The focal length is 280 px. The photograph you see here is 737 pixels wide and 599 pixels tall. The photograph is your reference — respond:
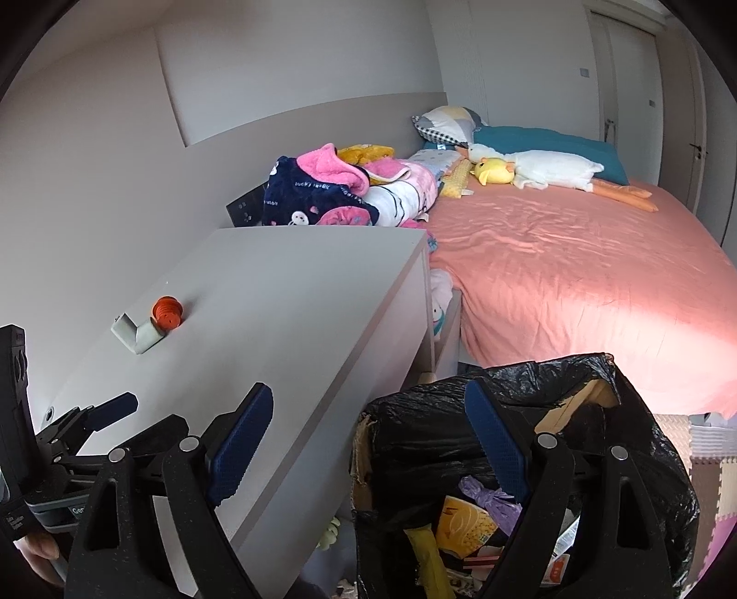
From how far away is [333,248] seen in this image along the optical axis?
37.5cm

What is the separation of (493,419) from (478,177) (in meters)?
1.40

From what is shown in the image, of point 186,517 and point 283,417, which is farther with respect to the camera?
point 283,417

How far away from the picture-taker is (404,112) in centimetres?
133.7

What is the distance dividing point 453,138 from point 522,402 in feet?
5.40

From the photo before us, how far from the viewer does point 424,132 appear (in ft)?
4.84

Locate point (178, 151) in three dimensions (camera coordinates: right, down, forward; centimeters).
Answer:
(-40.8, -33.7, 42.8)

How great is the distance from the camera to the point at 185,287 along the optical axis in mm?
395

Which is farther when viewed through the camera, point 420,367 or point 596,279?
point 596,279

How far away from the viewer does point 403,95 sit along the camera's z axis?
4.200 feet

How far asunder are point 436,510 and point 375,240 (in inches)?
15.60

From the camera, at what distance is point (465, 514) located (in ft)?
1.01

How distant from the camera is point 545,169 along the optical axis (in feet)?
3.51

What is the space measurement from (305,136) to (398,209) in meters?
0.39

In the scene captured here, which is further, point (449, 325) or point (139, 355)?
point (449, 325)

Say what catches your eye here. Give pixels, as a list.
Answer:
- black trash bag (645,443)

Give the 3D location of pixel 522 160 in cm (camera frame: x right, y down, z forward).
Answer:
(77.0, -75.7, 112.8)

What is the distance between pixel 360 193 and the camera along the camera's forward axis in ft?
1.98
